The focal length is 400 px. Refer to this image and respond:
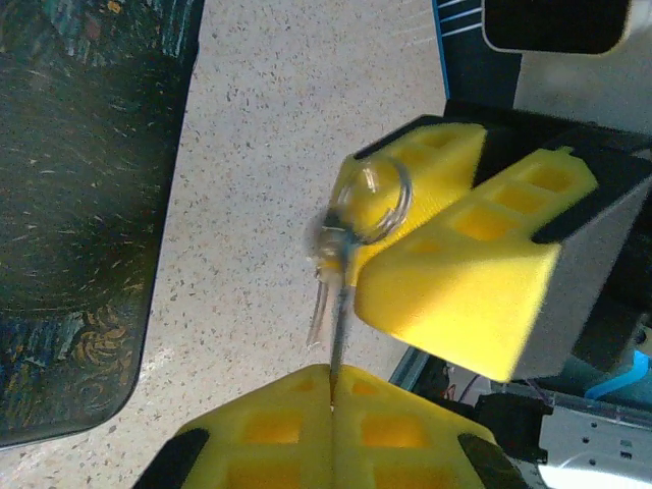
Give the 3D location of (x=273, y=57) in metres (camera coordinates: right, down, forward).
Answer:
(-0.038, -0.134, 0.283)

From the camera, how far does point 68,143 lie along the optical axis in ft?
0.338

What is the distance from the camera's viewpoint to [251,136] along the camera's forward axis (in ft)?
0.880

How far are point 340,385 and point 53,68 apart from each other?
10.5cm

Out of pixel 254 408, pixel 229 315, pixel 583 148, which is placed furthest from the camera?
pixel 229 315

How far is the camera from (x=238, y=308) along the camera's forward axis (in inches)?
10.34

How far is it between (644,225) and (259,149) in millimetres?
221

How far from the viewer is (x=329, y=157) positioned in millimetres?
341

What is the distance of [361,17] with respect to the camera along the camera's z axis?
0.376 metres

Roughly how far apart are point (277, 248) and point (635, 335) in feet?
0.718

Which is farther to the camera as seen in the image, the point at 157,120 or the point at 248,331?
the point at 248,331

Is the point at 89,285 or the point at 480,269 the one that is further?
the point at 89,285

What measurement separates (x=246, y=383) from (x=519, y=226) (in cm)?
23.2

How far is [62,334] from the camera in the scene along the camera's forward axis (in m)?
0.103

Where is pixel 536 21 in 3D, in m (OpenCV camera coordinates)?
(0.061, -0.065, 0.115)

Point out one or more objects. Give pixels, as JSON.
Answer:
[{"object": "key", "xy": [339, 306]}]

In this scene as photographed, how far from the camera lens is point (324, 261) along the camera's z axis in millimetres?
93

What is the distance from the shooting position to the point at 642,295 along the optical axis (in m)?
0.110
